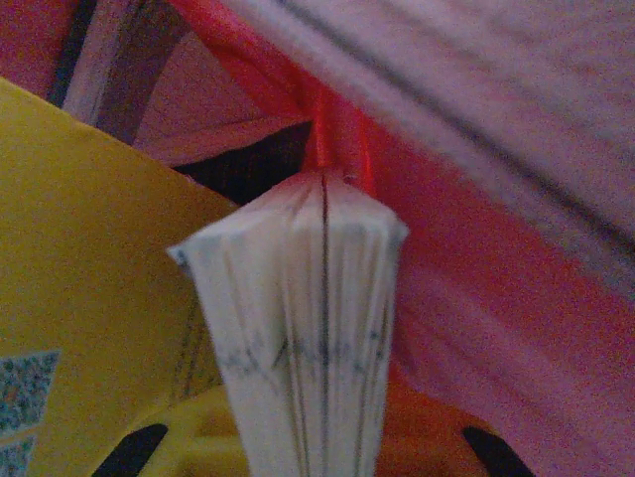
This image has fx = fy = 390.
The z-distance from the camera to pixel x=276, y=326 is 5.2 cm.
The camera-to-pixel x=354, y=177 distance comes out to 16.8 cm.
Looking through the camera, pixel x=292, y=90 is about 16.2 cm away.
